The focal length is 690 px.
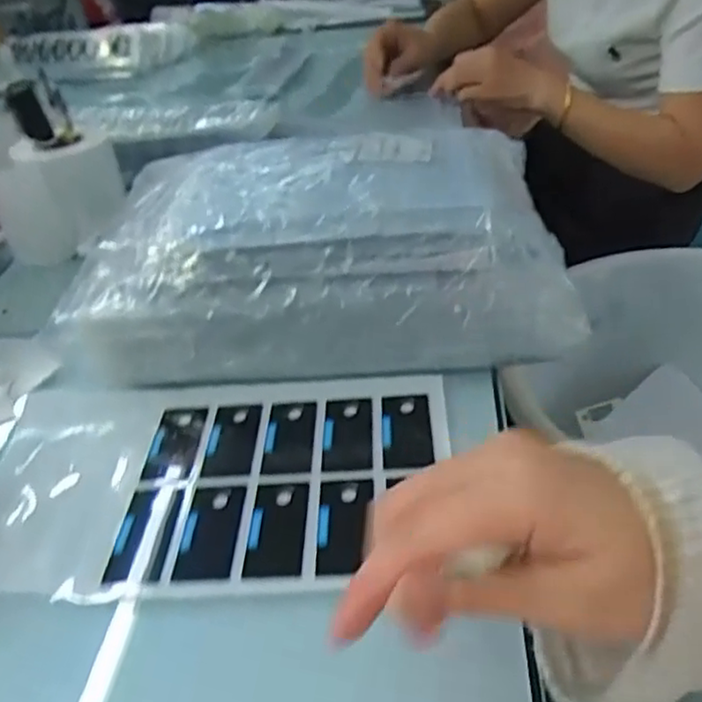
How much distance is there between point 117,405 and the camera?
42.7 cm

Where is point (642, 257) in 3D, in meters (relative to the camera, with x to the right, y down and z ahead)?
(0.386, -0.123, 0.911)

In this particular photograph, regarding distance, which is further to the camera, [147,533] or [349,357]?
[349,357]

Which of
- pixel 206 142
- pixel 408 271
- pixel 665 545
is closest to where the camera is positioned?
pixel 665 545

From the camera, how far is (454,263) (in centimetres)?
38.5

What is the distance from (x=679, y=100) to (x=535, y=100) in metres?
0.16

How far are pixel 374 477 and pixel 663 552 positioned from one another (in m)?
0.17

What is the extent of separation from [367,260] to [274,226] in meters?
0.06

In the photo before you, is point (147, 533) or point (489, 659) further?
point (147, 533)

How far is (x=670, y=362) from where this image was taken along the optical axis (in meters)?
0.99

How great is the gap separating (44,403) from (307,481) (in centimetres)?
17.4

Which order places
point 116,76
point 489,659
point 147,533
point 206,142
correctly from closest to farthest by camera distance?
point 489,659, point 147,533, point 206,142, point 116,76

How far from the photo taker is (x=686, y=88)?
79.7 centimetres

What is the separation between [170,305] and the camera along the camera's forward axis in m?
0.40

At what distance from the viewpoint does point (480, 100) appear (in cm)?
84.7

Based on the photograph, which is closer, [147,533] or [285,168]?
[147,533]

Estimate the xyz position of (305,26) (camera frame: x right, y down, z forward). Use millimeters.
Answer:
(-93, -660, 1403)

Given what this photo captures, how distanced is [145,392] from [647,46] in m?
0.76

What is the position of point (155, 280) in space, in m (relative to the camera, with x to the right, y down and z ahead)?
(-0.112, -0.040, 0.394)

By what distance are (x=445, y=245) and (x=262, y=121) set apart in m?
0.34

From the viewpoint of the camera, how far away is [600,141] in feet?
2.73

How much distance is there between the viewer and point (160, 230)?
1.340ft

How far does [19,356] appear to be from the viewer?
462 millimetres
